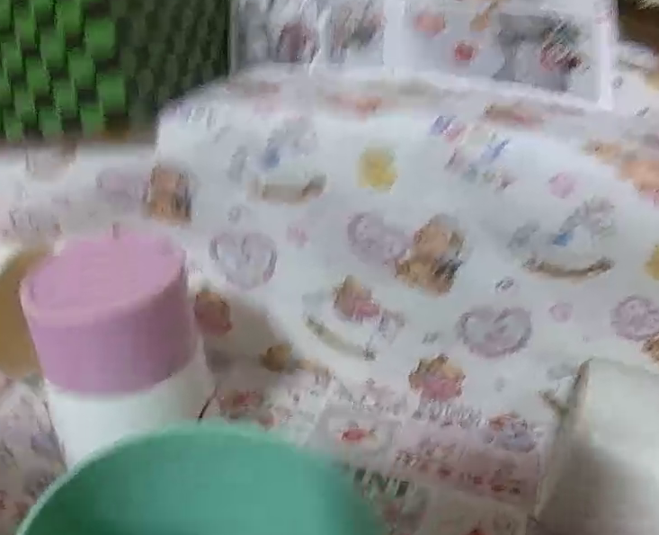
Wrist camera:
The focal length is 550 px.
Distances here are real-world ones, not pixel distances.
I'm wondering how far the point at 227,136 is from the point at 632,195. Tell me briefly.
Close to 0.176 meters.

is the point at 317,286 further away than 0.64 meters from cam
No.

What's the distance between the point at 350,321 and the point at 4,308? Tell me briefly.
Roughly 0.185 meters in a straight line.

